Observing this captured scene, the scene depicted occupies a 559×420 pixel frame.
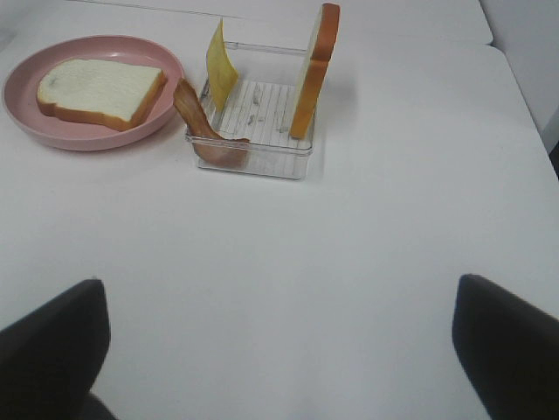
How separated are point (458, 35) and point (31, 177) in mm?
636

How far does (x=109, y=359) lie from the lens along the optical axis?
34.6 cm

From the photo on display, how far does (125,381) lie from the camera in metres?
0.335

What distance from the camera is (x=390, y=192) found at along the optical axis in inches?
18.63

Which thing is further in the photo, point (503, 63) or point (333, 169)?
point (503, 63)

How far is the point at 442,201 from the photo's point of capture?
46.8cm

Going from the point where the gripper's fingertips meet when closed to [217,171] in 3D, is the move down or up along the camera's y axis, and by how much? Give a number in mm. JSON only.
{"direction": "up", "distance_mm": 56}

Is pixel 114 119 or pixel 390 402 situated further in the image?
pixel 114 119

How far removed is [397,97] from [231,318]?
373mm

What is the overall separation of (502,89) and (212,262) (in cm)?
46.7

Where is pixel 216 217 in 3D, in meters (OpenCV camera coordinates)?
(-0.064, 0.024, 0.440)

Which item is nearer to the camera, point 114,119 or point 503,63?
point 114,119

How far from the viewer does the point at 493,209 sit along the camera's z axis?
1.523 feet

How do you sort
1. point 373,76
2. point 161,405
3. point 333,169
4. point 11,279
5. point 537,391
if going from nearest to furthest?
1. point 537,391
2. point 161,405
3. point 11,279
4. point 333,169
5. point 373,76

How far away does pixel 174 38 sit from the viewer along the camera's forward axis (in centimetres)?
65.2

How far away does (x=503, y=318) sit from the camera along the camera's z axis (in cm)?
9.9

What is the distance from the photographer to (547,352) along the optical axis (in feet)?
0.278

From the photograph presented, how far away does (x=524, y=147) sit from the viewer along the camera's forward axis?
0.530 metres

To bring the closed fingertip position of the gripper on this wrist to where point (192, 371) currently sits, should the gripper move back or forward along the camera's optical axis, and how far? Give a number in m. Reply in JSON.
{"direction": "forward", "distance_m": 0.222}

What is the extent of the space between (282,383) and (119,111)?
33.9cm

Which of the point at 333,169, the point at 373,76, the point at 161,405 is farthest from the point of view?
the point at 373,76

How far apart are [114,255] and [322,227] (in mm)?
200

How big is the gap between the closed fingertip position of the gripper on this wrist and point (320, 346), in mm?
259

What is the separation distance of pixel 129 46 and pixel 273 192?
0.304m

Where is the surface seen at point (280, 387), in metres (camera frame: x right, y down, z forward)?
(0.001, 0.148, 0.337)

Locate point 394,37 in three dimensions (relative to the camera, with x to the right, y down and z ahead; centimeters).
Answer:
(17.9, -24.3, 68.3)

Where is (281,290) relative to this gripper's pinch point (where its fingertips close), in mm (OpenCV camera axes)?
(2, 55, 270)
